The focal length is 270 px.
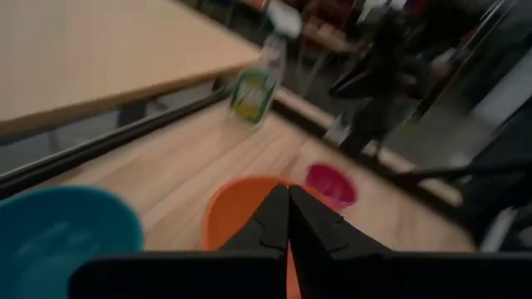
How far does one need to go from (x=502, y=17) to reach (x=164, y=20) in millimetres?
4025

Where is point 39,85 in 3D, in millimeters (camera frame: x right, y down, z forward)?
(-399, -116, 464)

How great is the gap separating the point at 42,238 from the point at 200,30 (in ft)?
2.898

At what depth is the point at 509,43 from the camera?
10.652 feet

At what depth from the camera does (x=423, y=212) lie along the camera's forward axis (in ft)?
2.250

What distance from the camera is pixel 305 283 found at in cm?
8.0

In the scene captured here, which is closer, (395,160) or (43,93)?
(43,93)

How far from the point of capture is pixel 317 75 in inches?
132.00

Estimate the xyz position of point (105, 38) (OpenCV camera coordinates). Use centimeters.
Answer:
(-41.6, -29.1, 68.1)

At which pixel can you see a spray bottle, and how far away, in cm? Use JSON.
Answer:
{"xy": [252, 87], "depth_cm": 64.3}

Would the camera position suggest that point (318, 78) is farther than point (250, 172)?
Yes

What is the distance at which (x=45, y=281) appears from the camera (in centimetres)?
29.0

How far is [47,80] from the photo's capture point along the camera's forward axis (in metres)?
0.482

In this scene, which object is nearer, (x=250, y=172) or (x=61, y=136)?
(x=61, y=136)

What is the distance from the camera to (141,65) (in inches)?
25.35

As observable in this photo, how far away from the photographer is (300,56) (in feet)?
11.424

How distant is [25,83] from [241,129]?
1.357ft

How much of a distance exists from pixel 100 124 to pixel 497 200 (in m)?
0.883
